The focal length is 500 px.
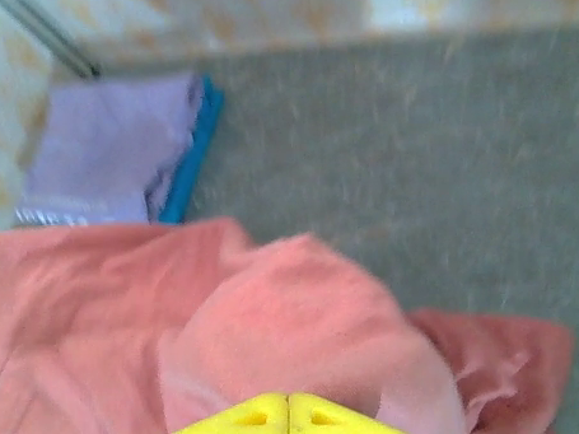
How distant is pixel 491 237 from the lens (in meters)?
0.448

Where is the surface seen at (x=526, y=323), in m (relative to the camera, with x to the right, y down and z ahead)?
(0.192, 0.087, 0.399)

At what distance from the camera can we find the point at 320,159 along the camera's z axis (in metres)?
0.561

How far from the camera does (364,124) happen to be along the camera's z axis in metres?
0.558

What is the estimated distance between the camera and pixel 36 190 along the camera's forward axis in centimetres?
65.9

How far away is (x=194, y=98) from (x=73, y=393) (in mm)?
439

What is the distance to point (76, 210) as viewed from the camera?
0.603 m

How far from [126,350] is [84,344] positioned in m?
0.024

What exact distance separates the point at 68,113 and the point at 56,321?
517 millimetres

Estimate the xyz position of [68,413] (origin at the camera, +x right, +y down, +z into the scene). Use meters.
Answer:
(-0.109, 0.096, 0.240)

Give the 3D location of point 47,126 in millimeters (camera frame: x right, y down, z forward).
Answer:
(-346, -129, 714)

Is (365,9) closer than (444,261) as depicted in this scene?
No

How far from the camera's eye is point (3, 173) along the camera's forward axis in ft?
2.437

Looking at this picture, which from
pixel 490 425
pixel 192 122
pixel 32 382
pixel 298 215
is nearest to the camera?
pixel 32 382

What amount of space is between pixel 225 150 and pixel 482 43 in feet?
1.047

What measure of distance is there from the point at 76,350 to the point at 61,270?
0.046 m

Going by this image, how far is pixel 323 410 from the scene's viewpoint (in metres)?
0.081

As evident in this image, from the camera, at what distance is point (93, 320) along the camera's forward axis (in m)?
0.262

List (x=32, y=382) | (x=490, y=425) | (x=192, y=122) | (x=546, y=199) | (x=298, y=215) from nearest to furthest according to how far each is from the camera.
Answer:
(x=32, y=382), (x=490, y=425), (x=546, y=199), (x=298, y=215), (x=192, y=122)

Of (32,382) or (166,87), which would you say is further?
(166,87)

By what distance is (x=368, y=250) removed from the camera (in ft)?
1.609

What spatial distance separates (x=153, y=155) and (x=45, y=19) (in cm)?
34.7

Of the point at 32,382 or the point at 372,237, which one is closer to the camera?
the point at 32,382
